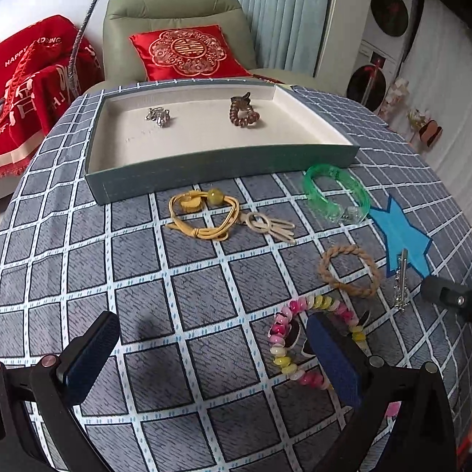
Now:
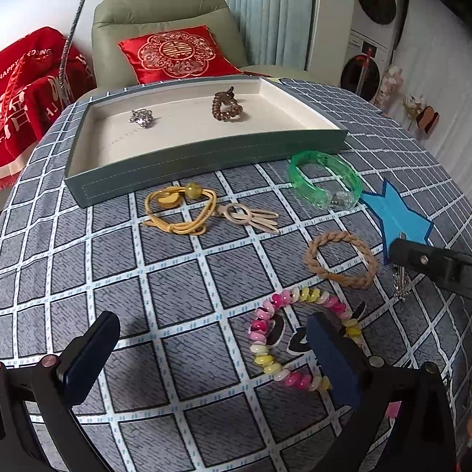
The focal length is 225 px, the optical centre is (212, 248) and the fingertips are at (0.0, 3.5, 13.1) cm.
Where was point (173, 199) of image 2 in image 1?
[195, 203]
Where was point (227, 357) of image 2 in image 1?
[248, 358]
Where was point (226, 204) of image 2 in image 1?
[247, 212]
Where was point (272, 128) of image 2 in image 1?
[289, 139]
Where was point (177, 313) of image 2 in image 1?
[202, 316]
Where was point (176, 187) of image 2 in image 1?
[198, 192]
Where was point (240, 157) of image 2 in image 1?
[258, 166]
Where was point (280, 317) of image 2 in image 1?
[296, 322]
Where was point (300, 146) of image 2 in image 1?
[314, 158]
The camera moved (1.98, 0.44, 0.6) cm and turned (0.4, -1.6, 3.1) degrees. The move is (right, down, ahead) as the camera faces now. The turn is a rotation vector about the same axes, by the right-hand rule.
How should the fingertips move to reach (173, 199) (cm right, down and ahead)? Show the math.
In image 1: (195, 203)
Lens distortion: small
Corrected for the turn = (195, 203) rotated by (-0.4, 1.6, -3.1) degrees = (199, 206)
Disparity in x = 199 - 173 = 26 px
Pixels from centre = 199 - 212 = -13 px
Depth = (focal length * move right - pixels from centre * move ahead) / disparity = (225 * 1.98 - (-13) * 0.6) / 26 = (445.5 - (-7.8)) / 26 = 453.3 / 26 = 17.4 cm
Right of the camera = (x - centre x) * depth / focal length = (173 - 212) * 17.4 / 225 = -3.0 cm
Down from the camera = (y - centre y) * depth / focal length = (199 - 248) * 17.4 / 225 = -3.8 cm
From the fingertips = (right, down, depth) - fingertips = (-3.0, -3.8, 17.4) - (0.0, 3.5, 13.1) = (-3.0, -7.3, 4.3) cm
Between the fingers? no
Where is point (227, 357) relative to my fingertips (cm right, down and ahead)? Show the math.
In image 1: (248, 358)
Lens distortion: too large to triangulate
Depth by eye ~ 11.2 cm
Right of the camera ~ 0.8 cm
Down from the camera ~ 5.9 cm
From the fingertips = (right, down, depth) - fingertips = (0.8, 5.9, 11.2) - (0.0, 3.5, 13.1) = (0.8, 2.4, -1.9) cm
Between the fingers? no
